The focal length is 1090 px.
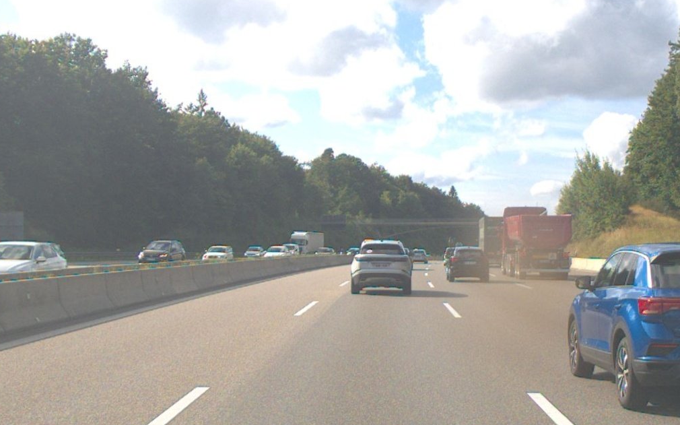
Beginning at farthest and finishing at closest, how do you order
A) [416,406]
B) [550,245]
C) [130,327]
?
[550,245]
[130,327]
[416,406]

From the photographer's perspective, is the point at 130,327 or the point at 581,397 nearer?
the point at 581,397

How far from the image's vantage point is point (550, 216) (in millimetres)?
51143

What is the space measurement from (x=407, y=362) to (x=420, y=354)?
3.54 ft

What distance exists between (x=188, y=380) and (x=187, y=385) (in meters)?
0.37

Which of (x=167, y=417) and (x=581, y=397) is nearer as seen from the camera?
(x=167, y=417)

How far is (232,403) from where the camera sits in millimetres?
10638

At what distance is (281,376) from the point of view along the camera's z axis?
12731 millimetres

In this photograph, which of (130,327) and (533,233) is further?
(533,233)

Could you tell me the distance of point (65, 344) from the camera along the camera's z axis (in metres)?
16.7

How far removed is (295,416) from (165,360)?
199 inches

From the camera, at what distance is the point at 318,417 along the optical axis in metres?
9.82

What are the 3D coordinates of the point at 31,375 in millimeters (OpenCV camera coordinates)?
(-3568, 1805, 12793)

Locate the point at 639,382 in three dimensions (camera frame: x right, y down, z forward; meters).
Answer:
(2.79, 1.50, 9.93)

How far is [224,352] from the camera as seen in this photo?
15585 mm

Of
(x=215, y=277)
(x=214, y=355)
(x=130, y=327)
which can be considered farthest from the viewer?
(x=215, y=277)

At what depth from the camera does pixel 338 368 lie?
537 inches

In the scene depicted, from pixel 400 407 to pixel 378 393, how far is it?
102 centimetres

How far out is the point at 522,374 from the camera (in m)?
12.9

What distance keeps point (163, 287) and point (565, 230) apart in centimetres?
2571

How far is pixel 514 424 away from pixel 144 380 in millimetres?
4856

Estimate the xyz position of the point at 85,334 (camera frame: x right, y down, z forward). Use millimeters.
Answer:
(-4239, 1946, 18391)

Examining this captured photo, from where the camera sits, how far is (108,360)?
14474 mm
